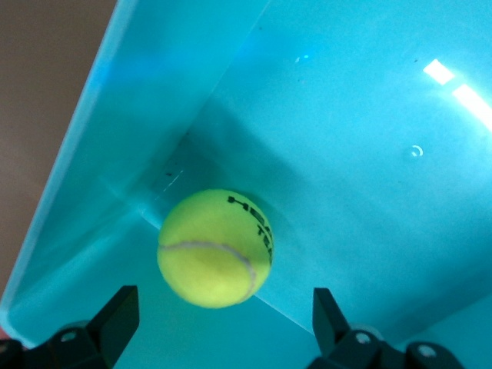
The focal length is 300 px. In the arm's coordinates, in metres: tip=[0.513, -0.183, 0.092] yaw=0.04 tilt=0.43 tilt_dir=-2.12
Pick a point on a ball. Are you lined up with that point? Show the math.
Ball: at (215, 247)
Spot straight below the gripper: (231, 286)
Gap right in the picture ≈ -0.009 m
Gap up in the picture ≈ 0.021 m
Picture right, in the arm's axes = (cos(yaw), sin(yaw)) = (cos(0.04), sin(0.04)) = (0.999, 0.040)
Picture up, in the arm's axes = (-sin(yaw), cos(yaw)) = (-0.040, 0.999)
Move = gap right × picture right + gap up × picture up = -0.009 × (0.999, 0.040) + 0.021 × (-0.040, 0.999) = (-0.010, 0.021) m
Goal = tip + move = (0.513, -0.183) + (-0.010, 0.021) = (0.503, -0.162) m
Length of the move = √((-0.010)² + 0.021²) = 0.023 m
Lined up (within 0.02 m)? 0.023 ≥ 0.02, so no
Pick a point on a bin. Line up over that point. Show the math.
Bin: at (115, 139)
Spot straight below the gripper: (231, 286)
Gap right in the picture ≈ -0.031 m
Gap up in the picture ≈ 0.093 m
Picture right, in the arm's axes = (cos(yaw), sin(yaw)) = (cos(0.04), sin(0.04)) = (0.999, 0.040)
Picture up, in the arm's axes = (-sin(yaw), cos(yaw)) = (-0.040, 0.999)
Move = gap right × picture right + gap up × picture up = -0.031 × (0.999, 0.040) + 0.093 × (-0.040, 0.999) = (-0.035, 0.092) m
Goal = tip + move = (0.513, -0.183) + (-0.035, 0.092) = (0.478, -0.091) m
Length of the move = √((-0.035)² + 0.092²) = 0.098 m
Lined up to begin with (within 0.02 m)? 0.098 ≥ 0.02, so no
